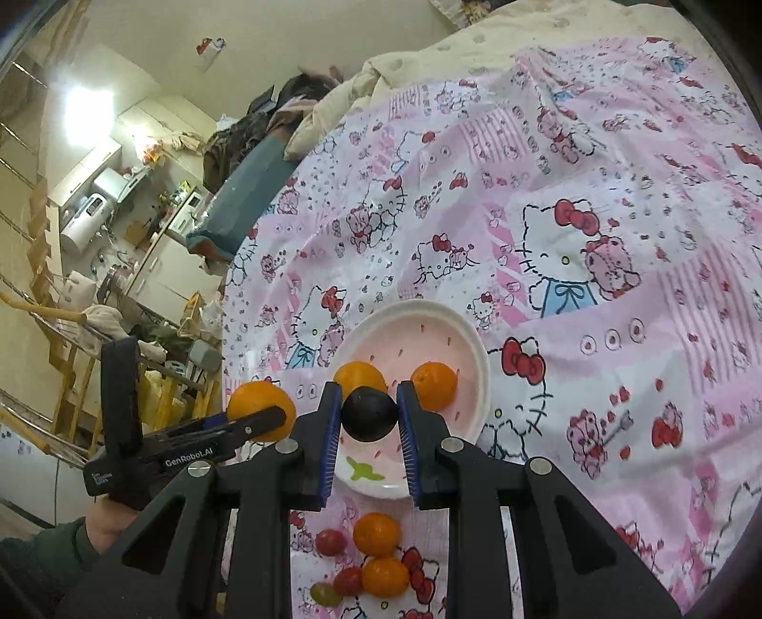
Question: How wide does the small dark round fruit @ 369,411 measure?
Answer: 2.2 centimeters

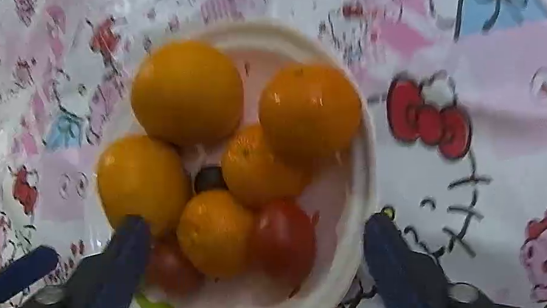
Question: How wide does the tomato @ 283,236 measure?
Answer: 3.1 centimeters

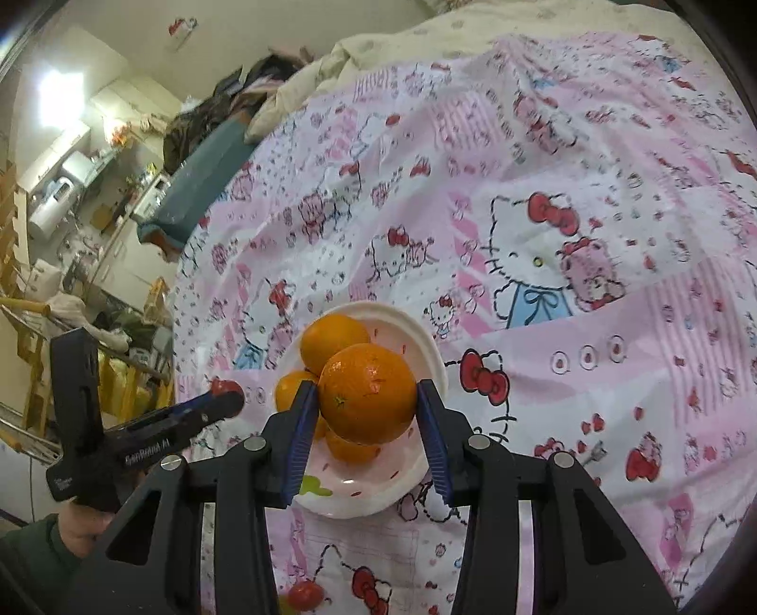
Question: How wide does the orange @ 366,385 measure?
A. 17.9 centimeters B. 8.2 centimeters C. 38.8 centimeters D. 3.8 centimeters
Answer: D

